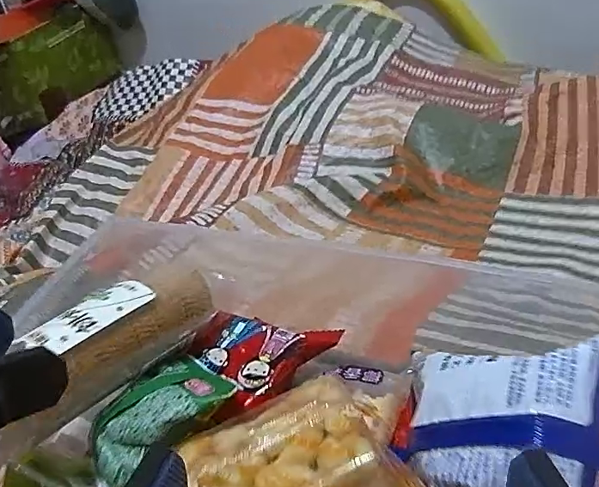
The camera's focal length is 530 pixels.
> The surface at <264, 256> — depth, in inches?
I'd estimate 14.4 in.
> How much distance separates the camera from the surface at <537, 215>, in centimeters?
It's 44.4 cm away.
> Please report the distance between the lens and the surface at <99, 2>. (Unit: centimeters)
152.2 cm from the camera.
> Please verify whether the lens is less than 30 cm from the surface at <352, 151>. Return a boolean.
False
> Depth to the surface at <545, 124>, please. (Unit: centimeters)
Somewhere near 53.9 cm.
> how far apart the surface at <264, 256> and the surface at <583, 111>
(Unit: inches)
About 16.7 in apart.
